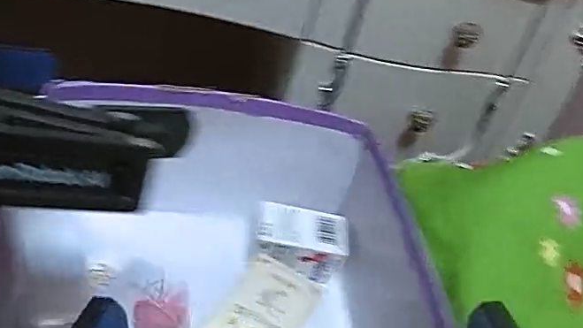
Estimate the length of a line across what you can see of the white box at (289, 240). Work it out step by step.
Actual span ≈ 7.1 cm
Edges: (255, 234), (348, 252)
Span in the image = √((348 - 255)² + (252 - 234)²) = 95 px
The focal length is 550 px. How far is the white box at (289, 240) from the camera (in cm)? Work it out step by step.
Depth = focal length × actual span / span in the image = 550 × 7.1 / 95 = 41.1 cm
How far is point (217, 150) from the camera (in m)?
0.413
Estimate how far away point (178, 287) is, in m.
0.380
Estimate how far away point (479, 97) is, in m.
0.590
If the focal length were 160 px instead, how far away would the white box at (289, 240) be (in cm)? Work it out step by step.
Depth = focal length × actual span / span in the image = 160 × 7.1 / 95 = 12.0 cm
